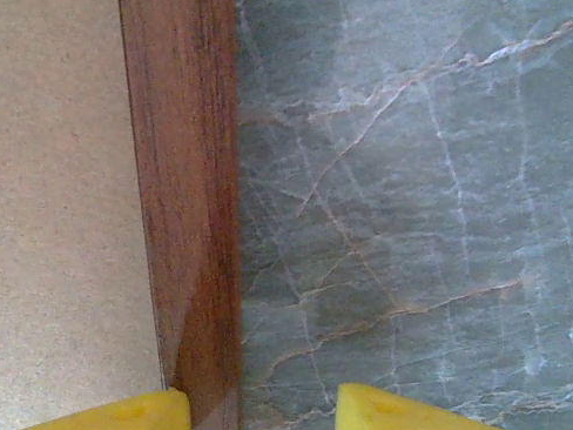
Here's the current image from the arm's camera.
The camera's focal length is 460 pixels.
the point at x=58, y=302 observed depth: 0.099 m.
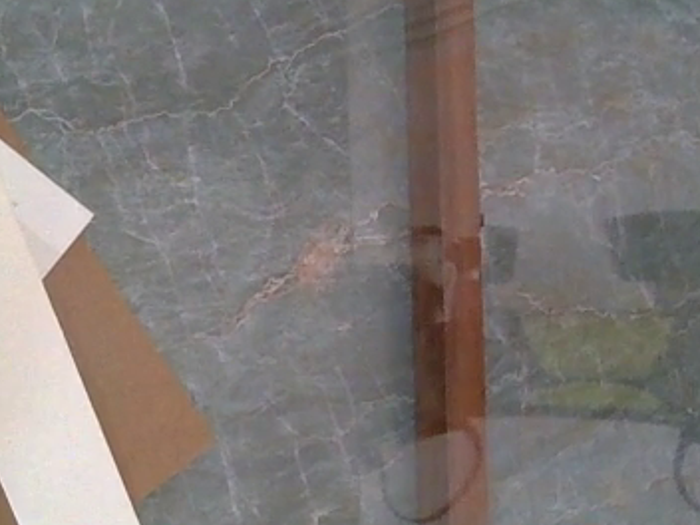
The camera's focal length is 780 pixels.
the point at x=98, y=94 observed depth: 0.196 m.
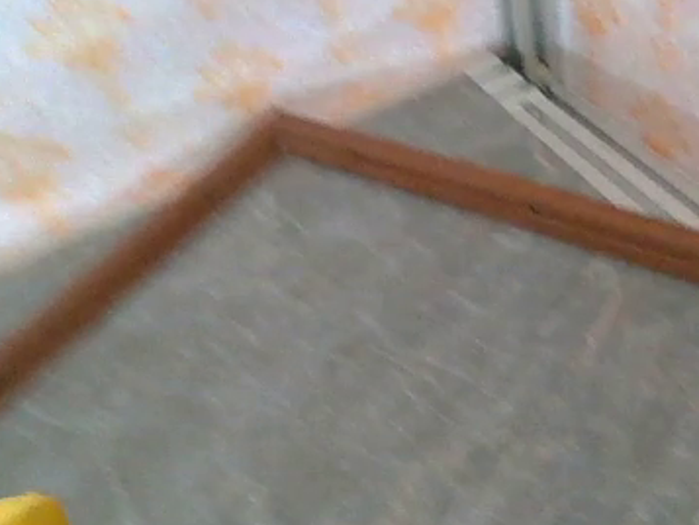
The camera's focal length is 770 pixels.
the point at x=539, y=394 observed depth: 0.323 m.
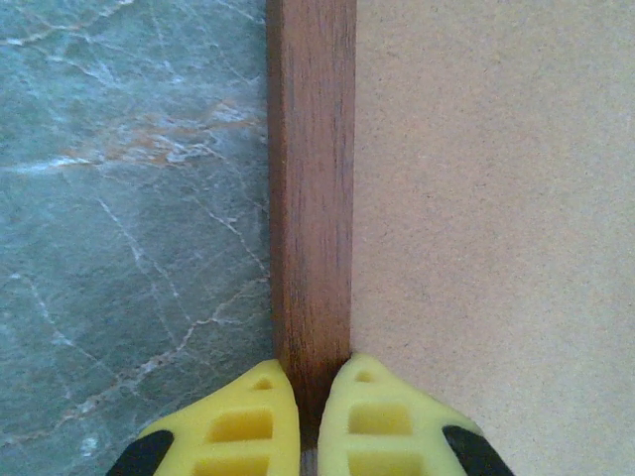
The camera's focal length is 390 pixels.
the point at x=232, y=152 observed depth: 0.087 m.
